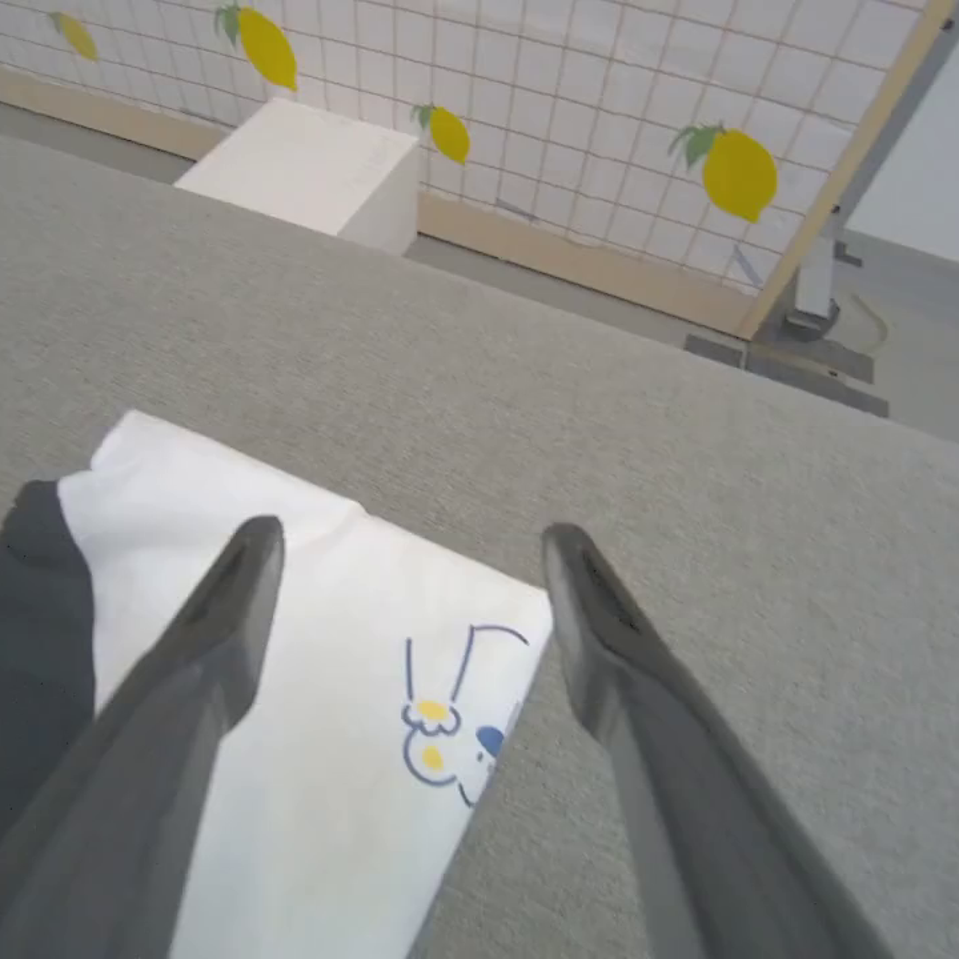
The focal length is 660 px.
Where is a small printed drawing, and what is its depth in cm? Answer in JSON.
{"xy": [452, 750], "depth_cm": 21.7}
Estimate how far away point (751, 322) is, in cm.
82.2
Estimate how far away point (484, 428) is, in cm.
30.4
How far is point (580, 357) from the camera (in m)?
0.339
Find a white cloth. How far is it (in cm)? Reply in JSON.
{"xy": [410, 630], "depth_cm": 23.8}
